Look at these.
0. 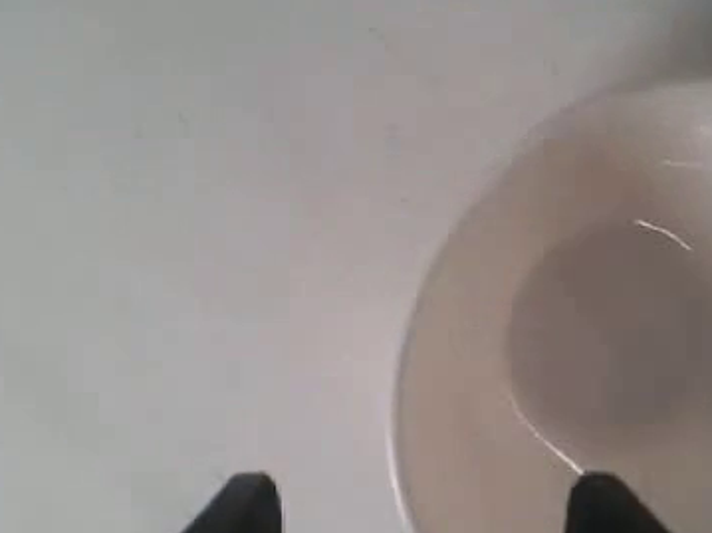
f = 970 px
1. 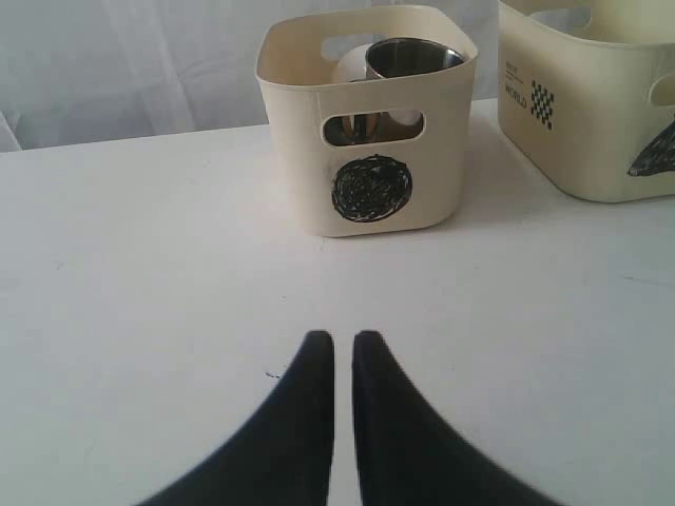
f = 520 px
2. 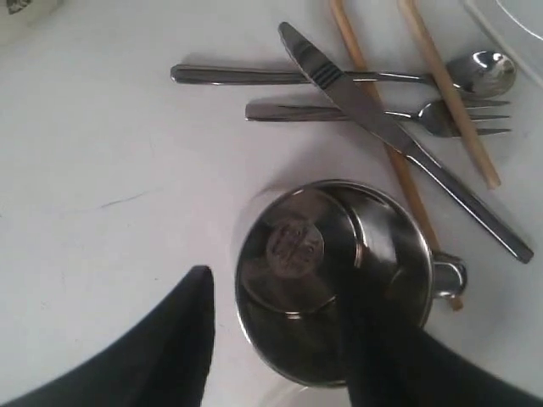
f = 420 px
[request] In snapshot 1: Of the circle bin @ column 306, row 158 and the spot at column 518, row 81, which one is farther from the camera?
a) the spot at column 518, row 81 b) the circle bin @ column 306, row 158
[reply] a)
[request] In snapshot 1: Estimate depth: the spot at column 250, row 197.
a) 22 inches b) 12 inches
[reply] a)
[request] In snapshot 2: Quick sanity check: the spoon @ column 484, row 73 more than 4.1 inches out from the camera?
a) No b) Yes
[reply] b)
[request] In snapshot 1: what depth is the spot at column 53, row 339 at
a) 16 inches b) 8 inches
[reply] a)
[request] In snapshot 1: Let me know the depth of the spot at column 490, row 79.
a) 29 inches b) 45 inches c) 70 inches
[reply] a)
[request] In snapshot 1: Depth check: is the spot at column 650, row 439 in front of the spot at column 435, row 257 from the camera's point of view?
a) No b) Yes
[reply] b)
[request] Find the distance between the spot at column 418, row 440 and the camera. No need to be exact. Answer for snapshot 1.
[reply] 3 inches
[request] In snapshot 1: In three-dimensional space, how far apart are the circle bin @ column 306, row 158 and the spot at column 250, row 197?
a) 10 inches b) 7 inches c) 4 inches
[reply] b)
